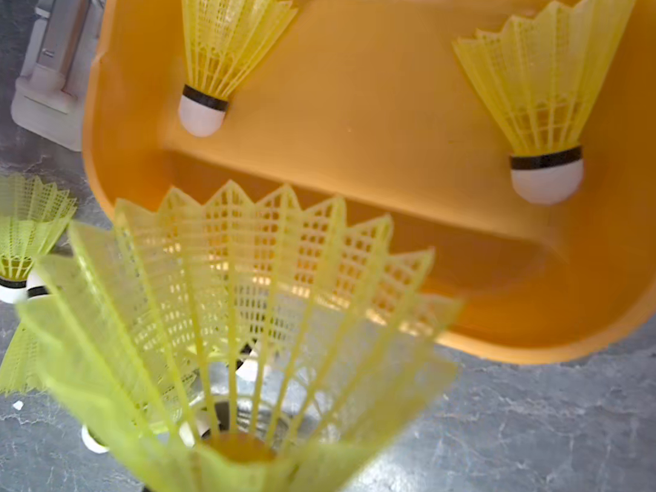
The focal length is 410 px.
Between the spot at pixel column 365, row 118 and the spot at pixel column 520, row 211, what's the distance (m)? Round it. Tell me briefly. About 0.09 meters apart.
Give the depth of the spot at pixel column 464, row 29 relative to the camera. [m] Round it. Tell me briefly. It's roughly 0.23 meters from the lens.
Estimate how far from the lens the spot at pixel column 627, row 327 is. [m] Round it. Tell me briefly. Looks like 0.17 meters.
The spot at pixel column 523, row 343 — depth (m)? Round it. Tell me briefly. The spot at pixel column 523, row 343 sits about 0.17 meters away.
What's the z-distance of the spot at pixel column 520, row 211 from the camera (m)? Round it. Tell me briefly. Estimated at 0.23 meters.
Would you say the spot at pixel column 365, row 118 is behind the spot at pixel column 595, row 36, depth-wise, from the camera's view? (yes/no) Yes.
